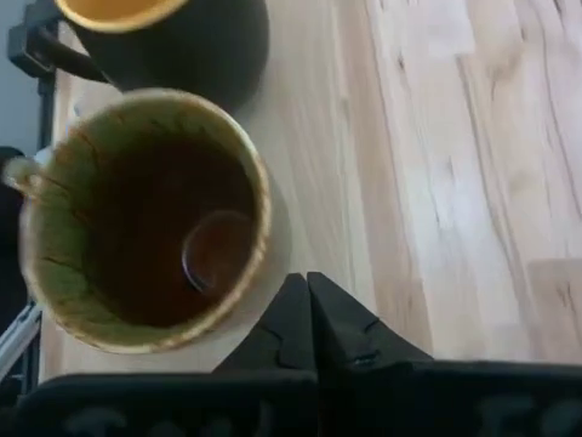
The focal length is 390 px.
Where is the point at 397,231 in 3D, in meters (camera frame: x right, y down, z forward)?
(0.099, 0.012, 0.381)

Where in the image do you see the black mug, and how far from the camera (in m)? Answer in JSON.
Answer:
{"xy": [181, 38], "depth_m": 0.178}

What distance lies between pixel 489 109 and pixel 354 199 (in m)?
0.156

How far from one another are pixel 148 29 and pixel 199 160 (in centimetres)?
6.1

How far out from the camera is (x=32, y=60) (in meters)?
0.455

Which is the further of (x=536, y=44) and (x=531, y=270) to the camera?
(x=536, y=44)

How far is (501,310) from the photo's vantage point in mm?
352

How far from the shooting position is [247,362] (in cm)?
6.0

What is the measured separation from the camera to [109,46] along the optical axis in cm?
17.8

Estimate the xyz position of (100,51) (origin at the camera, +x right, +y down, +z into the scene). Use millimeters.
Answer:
(-93, -81, 184)

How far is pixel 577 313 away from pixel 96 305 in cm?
37.2

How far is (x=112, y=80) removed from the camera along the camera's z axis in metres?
0.210

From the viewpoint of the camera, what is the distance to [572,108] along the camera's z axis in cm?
38.4

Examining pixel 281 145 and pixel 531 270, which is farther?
pixel 531 270

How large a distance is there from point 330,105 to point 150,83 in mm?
117

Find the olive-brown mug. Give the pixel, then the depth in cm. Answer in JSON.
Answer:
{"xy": [144, 219], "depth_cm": 20.2}

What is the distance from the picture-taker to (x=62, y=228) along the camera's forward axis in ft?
0.521

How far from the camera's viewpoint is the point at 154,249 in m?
0.212

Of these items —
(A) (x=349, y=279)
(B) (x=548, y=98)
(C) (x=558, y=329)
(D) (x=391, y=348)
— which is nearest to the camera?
(D) (x=391, y=348)
